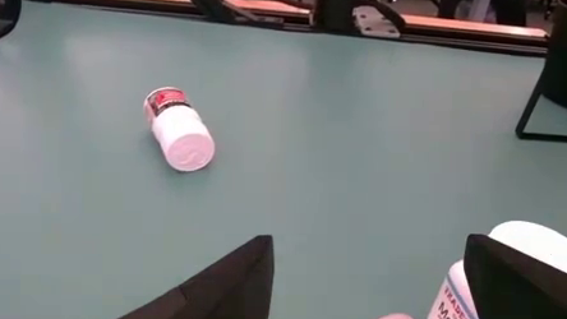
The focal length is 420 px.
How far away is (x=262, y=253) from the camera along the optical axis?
93 mm

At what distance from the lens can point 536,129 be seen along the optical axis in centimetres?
38.1

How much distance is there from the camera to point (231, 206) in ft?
0.90

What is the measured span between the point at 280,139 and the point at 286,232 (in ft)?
0.34

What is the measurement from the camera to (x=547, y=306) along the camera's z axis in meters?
0.07

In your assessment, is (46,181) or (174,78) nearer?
(46,181)

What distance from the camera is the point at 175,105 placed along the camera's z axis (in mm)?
306

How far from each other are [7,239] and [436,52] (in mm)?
484

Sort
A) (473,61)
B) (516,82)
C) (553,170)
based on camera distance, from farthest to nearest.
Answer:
(473,61) > (516,82) > (553,170)

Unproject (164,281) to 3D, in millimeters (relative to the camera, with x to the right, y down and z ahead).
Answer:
(-62, 65, 224)

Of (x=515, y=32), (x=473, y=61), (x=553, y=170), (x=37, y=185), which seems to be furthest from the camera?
(x=515, y=32)

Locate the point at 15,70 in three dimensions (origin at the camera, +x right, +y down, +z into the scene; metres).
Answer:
(-0.240, -0.079, 0.404)

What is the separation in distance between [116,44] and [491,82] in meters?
0.42

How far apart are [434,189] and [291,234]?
4.64 inches

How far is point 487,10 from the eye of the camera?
235.3 cm

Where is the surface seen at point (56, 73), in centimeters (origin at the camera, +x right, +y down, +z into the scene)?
(-20.5, -7.8, 40.5)

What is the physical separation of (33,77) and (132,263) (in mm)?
249

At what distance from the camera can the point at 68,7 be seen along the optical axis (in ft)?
1.77

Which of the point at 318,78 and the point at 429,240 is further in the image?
the point at 318,78

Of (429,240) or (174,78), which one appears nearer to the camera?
(429,240)

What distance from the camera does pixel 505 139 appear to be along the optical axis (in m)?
0.36

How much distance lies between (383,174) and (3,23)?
0.44 m

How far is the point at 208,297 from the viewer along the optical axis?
0.07 metres
